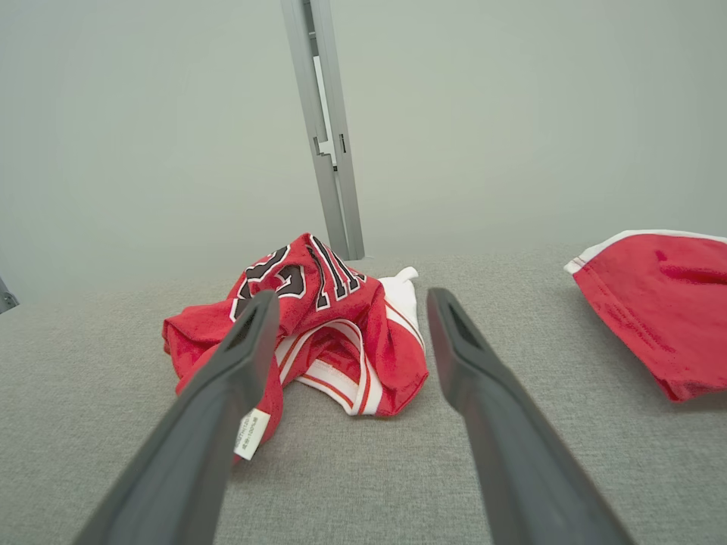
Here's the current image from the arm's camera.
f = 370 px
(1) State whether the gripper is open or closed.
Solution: Open
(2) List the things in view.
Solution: Crumpled red and white fabric with black lettering, another red fabric piece with white edging, gripper fingers, metal rail, grey surface, pale wall
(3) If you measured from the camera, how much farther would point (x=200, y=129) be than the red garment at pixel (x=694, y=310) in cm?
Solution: 48.5 cm.
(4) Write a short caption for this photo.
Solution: Gripper facing red fabric on a grey surface
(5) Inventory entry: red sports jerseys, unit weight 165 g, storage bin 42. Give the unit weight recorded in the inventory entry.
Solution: 165 g
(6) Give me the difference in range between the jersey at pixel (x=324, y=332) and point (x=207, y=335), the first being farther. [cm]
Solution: 4.7 cm.
